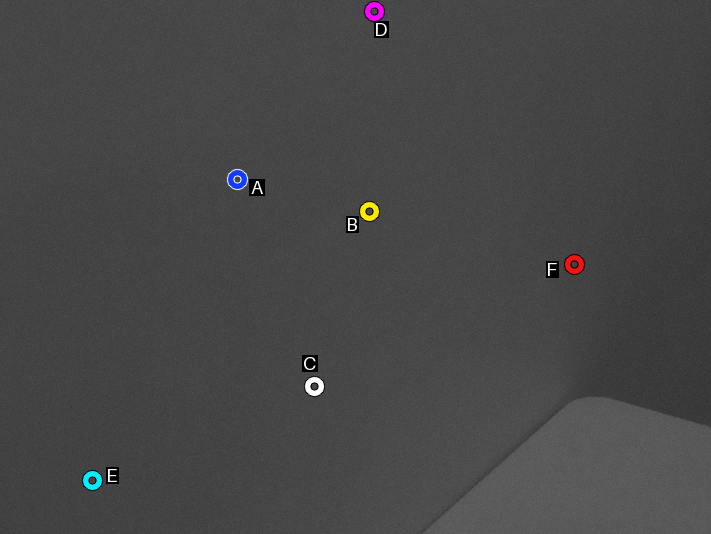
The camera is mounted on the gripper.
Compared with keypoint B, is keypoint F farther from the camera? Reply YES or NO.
YES.

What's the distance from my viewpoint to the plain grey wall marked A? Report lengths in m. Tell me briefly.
Somewhere near 0.478m.

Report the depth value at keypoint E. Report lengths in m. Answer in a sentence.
It's roughly 0.441m from the lens.

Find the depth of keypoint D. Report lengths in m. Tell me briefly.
About 0.535m from the camera.

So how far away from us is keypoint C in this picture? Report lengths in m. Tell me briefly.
0.554m or so.

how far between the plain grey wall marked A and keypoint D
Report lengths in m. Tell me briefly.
About 0.135m.

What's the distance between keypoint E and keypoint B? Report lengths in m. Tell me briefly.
Close to 0.223m.

